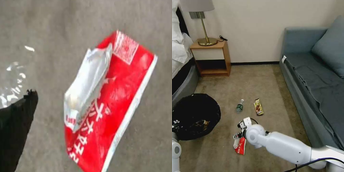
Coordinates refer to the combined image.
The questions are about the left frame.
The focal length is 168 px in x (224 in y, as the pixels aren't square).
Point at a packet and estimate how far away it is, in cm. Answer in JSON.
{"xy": [106, 111], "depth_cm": 22.8}
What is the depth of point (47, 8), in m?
0.279
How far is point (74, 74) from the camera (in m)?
0.264
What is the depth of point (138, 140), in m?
0.243
